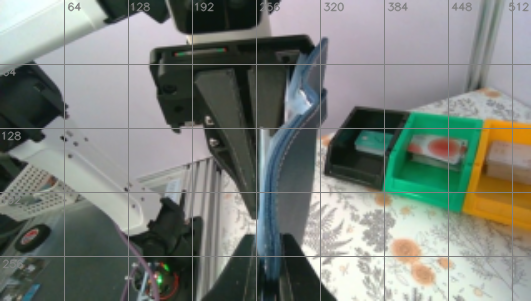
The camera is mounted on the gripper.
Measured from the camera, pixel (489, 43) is 62 cm away.
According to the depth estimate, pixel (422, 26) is 60 cm from the camera.
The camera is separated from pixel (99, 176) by 36 cm.
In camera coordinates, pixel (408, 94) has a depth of 71 cm.
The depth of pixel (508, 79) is 61 cm.
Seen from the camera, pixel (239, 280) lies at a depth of 6 cm.
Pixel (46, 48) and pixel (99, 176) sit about 18 cm from each other.
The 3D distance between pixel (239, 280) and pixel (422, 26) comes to 72 cm.
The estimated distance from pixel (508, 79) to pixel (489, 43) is 9 cm.
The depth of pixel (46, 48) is 24 cm.
